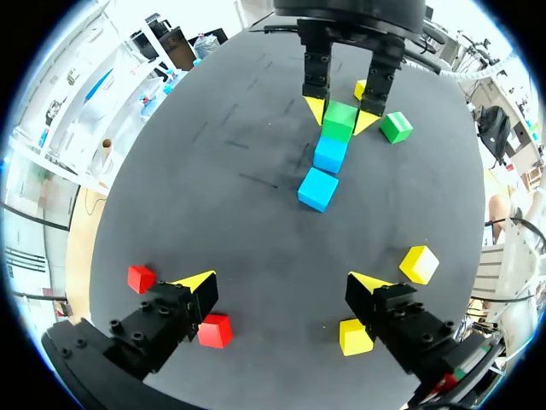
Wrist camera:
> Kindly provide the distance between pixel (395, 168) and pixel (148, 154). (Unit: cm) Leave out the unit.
38.8
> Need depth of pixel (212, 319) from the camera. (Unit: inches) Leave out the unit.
6.2
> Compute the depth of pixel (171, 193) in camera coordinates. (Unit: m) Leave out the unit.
0.219
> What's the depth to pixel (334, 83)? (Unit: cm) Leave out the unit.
23.5
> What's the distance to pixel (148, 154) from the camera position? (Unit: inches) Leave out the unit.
9.7
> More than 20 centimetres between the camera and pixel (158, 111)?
Yes
